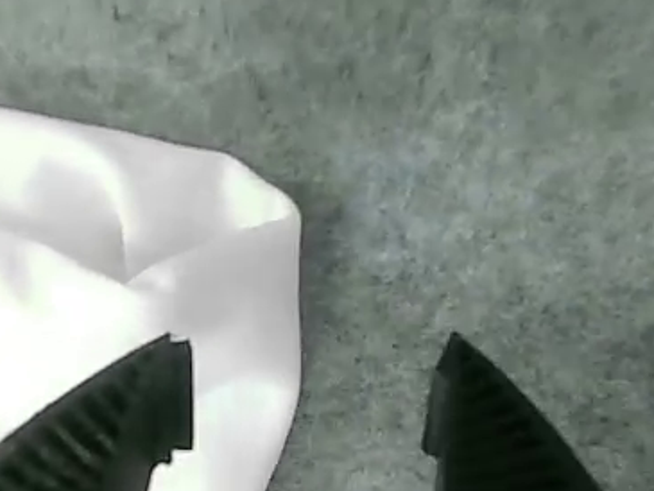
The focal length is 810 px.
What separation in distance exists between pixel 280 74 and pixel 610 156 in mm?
62

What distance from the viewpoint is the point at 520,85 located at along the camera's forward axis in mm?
151

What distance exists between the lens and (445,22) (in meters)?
0.147

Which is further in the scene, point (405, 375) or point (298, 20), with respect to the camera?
point (405, 375)

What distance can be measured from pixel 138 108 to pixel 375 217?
0.164ft

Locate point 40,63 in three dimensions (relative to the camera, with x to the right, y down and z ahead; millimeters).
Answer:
(-54, -34, 148)

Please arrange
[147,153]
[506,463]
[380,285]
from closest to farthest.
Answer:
[506,463] → [147,153] → [380,285]

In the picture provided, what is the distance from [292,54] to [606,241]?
69 millimetres

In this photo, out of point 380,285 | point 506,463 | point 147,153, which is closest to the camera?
point 506,463

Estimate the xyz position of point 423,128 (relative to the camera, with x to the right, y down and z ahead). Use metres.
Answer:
(0.018, -0.022, 0.153)

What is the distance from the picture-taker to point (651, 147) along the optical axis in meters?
0.155

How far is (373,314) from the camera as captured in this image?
0.546 feet

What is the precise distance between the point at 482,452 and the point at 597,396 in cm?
7.6

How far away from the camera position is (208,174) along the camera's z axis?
0.147m

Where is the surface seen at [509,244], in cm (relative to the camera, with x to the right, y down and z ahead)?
(3.5, 0.0, 16.1)

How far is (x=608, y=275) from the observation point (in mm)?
164

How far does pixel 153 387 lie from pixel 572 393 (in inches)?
3.77

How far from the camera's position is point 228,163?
15.0 cm

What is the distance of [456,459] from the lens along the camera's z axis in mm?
104

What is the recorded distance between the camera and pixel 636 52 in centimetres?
14.9

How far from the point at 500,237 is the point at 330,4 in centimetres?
5.5

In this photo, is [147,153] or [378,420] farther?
[378,420]

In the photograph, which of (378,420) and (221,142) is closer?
(221,142)
